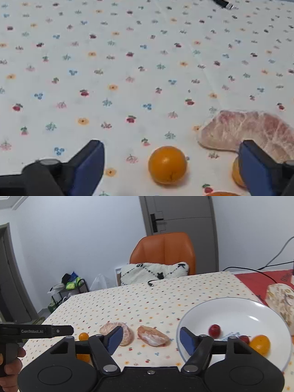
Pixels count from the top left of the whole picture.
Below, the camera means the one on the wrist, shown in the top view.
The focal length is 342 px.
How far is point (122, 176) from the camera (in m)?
0.21
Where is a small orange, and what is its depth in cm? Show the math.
Position in the image: (168, 165)
Edges: (167, 145), (167, 186)
Size in the image = 186 − 145 = 41 px
Physical size ≈ 2.7 cm
Depth = focal length × physical size / size in the image = 342 × 2.7 / 41 = 22.5 cm
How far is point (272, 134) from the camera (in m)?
0.25
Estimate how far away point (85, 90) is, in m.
0.28
